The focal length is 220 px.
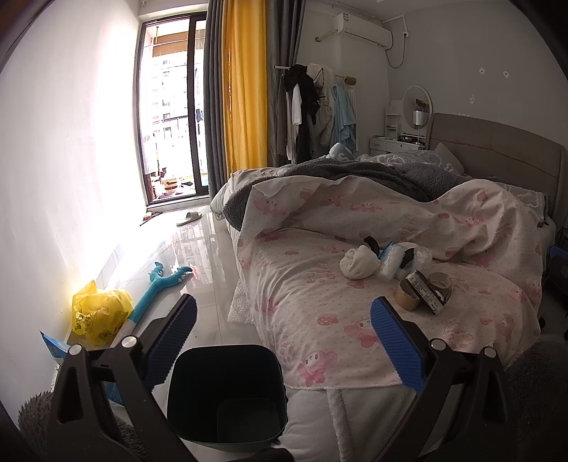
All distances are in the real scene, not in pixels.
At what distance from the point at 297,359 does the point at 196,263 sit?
106.9 centimetres

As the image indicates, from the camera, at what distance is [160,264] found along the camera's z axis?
45.38 inches

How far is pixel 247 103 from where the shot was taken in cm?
177.1

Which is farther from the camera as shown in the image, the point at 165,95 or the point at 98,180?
the point at 165,95

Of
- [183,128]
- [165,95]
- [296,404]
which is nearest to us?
[296,404]

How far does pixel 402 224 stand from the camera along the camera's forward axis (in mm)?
432

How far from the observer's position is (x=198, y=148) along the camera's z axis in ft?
6.827

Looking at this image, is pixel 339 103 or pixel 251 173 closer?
pixel 251 173

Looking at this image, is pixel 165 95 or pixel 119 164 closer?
pixel 119 164

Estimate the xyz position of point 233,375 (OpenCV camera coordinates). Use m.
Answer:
(-0.119, 0.340, 0.442)

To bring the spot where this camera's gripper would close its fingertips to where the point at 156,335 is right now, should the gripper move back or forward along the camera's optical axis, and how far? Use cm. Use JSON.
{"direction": "back", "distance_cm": 6.0}

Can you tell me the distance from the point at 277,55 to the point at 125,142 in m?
1.667

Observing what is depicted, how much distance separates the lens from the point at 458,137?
1.397 meters

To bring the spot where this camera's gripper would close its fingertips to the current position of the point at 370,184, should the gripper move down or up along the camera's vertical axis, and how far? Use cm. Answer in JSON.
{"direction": "up", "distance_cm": 16.4}

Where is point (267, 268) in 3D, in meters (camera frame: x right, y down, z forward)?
(-0.030, 0.067, 0.442)

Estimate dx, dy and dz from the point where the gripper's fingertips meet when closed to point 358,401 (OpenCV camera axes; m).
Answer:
(0.083, 0.146, 0.047)

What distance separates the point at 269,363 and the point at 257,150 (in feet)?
6.383

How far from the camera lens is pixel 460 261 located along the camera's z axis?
1.240 ft

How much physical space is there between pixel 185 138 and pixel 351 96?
1.931 meters

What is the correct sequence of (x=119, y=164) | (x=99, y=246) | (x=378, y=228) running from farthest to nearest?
(x=119, y=164) > (x=99, y=246) > (x=378, y=228)

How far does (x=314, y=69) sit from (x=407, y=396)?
238.9cm

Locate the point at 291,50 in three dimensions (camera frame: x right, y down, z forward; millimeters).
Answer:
(89, -1888, 1630)

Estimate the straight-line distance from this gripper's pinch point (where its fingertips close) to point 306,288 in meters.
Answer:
0.230

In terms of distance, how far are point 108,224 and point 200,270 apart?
0.782 m

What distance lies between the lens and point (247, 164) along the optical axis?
2.009m

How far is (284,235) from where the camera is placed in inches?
20.68

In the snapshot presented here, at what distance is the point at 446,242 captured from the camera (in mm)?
392
